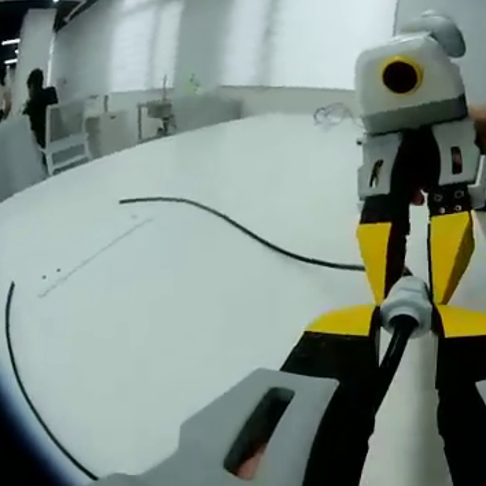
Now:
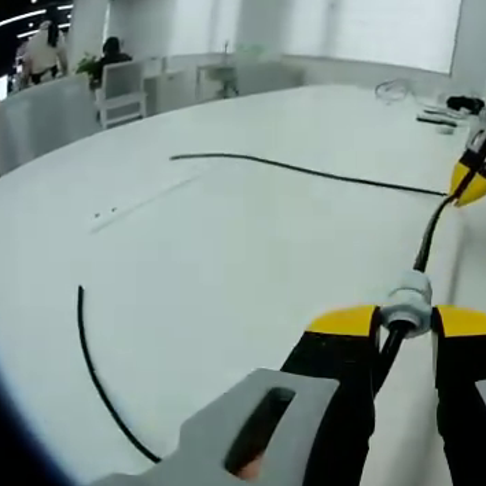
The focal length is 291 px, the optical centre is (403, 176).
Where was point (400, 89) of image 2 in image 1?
[339, 113]
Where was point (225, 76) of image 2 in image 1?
[165, 112]
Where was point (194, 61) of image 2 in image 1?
[134, 98]
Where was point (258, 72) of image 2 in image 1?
[197, 106]
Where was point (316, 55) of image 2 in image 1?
[253, 85]
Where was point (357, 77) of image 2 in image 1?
[296, 104]
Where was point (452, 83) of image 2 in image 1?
hidden
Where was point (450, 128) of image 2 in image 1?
hidden
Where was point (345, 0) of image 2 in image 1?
[280, 26]
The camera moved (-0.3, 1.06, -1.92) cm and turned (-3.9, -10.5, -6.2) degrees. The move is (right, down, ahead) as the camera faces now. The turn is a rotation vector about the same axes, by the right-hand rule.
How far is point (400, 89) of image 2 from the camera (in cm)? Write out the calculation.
Same point in image 1: (339, 113)
Lens distortion: small
Corrected for the turn = (339, 113) rotated by (3.9, 10.5, 6.2) degrees = (401, 90)
Disparity in x = 401 - 400 = 1 px, too small to triangulate
Estimated depth ≈ 181.2 cm
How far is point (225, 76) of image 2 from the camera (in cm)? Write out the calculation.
Same point in image 1: (165, 112)
Lens distortion: too large to triangulate
Estimated depth ≈ 250.0 cm
